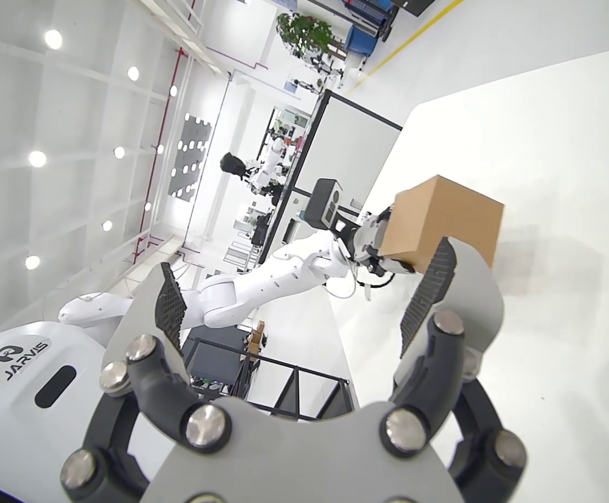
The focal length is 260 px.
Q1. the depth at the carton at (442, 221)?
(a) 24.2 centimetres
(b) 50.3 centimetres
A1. a

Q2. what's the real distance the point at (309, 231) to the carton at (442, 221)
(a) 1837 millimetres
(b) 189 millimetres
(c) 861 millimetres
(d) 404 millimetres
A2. c

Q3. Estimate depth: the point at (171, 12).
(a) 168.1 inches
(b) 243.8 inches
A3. a

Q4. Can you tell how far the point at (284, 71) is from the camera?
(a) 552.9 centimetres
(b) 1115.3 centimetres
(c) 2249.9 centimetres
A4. a

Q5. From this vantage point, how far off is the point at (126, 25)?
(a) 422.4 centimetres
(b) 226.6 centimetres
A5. a

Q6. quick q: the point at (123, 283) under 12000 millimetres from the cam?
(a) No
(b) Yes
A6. b

